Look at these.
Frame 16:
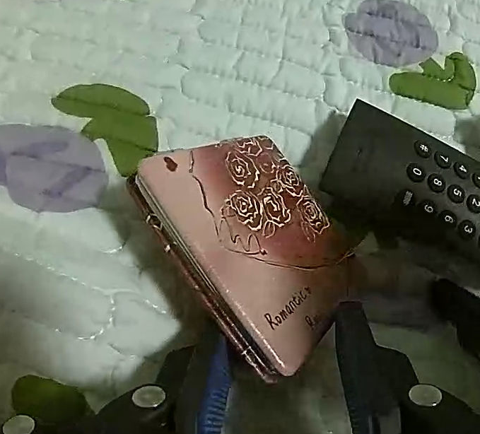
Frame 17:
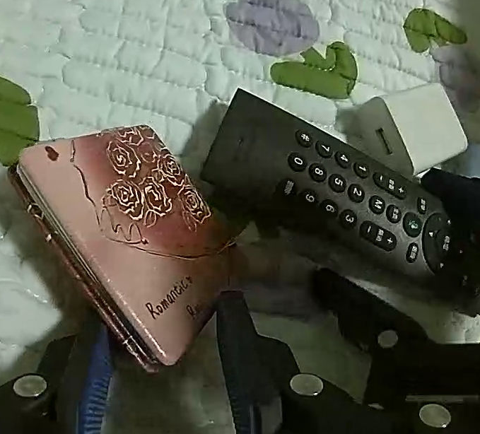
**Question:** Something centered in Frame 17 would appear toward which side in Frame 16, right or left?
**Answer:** Right

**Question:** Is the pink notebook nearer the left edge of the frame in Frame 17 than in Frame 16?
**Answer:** Yes

